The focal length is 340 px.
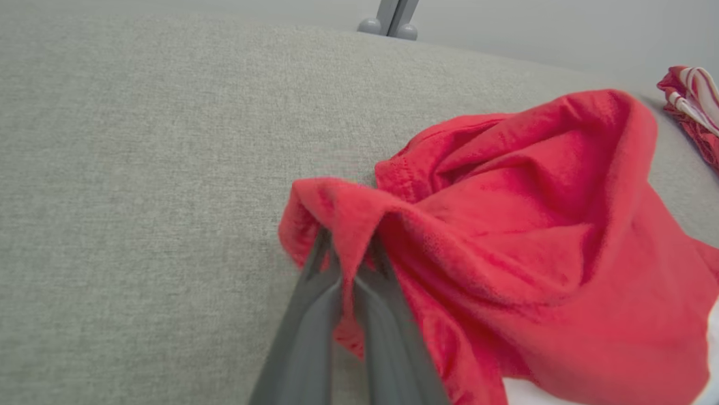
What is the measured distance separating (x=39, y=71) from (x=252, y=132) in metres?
0.136

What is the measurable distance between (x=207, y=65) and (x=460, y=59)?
0.225 metres

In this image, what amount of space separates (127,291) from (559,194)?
0.605ft

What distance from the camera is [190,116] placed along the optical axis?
196 mm

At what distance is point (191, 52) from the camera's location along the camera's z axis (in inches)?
9.33

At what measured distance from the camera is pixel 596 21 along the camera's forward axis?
24.65 inches

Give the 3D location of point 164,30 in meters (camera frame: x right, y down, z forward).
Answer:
(-0.147, -0.130, 0.248)

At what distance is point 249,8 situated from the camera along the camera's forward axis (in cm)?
52.8

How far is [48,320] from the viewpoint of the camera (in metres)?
0.123

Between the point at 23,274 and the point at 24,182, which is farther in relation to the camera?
the point at 24,182

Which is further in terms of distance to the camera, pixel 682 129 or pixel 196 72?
pixel 682 129

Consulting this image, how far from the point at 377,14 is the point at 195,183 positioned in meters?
0.512

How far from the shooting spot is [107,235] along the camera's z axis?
0.145 m

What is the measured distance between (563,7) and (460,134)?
2.001 ft

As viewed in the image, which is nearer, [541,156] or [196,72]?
[541,156]

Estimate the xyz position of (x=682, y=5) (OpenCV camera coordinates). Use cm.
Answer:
(61.6, -37.6, 60.8)

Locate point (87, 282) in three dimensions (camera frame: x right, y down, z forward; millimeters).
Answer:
(-111, 33, 133)

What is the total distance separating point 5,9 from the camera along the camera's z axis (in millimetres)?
224

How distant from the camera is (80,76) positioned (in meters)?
0.198

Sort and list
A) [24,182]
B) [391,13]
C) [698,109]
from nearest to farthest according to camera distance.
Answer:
1. [24,182]
2. [698,109]
3. [391,13]

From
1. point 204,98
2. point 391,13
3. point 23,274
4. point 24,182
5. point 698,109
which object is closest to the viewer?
point 23,274

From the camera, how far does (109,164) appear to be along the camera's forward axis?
16.5 centimetres
